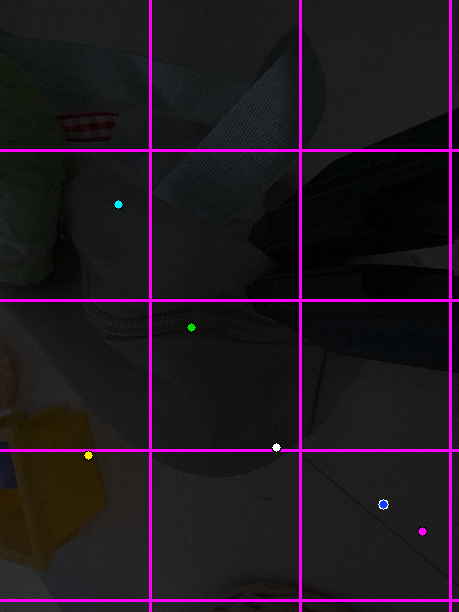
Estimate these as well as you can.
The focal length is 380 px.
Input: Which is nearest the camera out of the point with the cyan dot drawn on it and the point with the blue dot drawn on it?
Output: The point with the cyan dot drawn on it.
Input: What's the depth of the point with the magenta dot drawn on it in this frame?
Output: 8.6 inches.
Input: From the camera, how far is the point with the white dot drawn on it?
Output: 5.1 inches.
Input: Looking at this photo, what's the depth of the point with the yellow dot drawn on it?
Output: 14.5 inches.
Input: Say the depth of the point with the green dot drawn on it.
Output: 3.9 inches.
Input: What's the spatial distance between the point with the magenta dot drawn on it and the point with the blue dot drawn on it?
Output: 0.9 inches.
